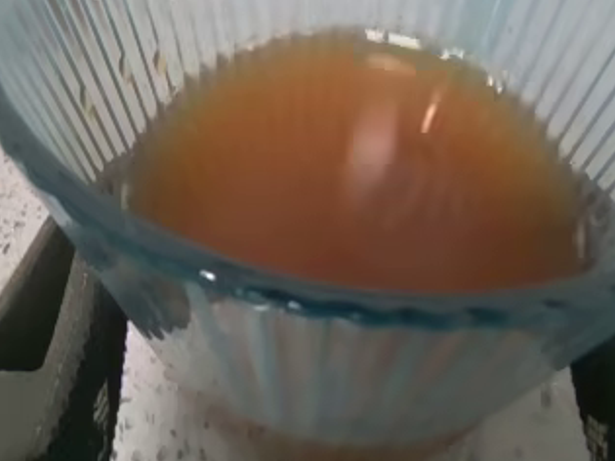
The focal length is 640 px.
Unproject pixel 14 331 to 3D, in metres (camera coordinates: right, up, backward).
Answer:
(-0.039, -0.013, -0.084)

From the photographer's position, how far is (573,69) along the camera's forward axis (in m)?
0.115

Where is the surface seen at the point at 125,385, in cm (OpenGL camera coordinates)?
(-4.4, -3.8, -15.4)

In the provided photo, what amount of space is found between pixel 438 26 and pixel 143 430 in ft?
0.368

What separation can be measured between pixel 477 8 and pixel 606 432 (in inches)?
3.17

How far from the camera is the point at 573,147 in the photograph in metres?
0.117

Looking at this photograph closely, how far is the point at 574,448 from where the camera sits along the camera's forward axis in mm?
148

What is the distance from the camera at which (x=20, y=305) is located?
86 millimetres

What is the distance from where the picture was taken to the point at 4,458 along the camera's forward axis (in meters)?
0.068

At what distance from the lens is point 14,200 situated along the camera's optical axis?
0.597ft

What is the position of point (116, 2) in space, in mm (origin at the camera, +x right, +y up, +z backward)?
(-32, 38, -103)

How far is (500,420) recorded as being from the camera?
5.95 inches

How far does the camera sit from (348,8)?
0.438 feet

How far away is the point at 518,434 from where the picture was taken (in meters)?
0.150
